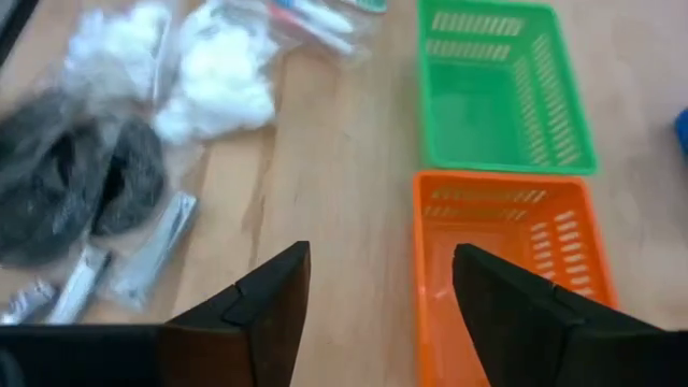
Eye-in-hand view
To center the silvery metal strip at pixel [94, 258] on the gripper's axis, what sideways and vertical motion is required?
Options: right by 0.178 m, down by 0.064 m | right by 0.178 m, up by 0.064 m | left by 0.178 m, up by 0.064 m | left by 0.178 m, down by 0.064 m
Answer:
left by 0.178 m, down by 0.064 m
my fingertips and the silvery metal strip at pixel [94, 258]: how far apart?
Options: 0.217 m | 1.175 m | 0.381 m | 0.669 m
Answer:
0.217 m
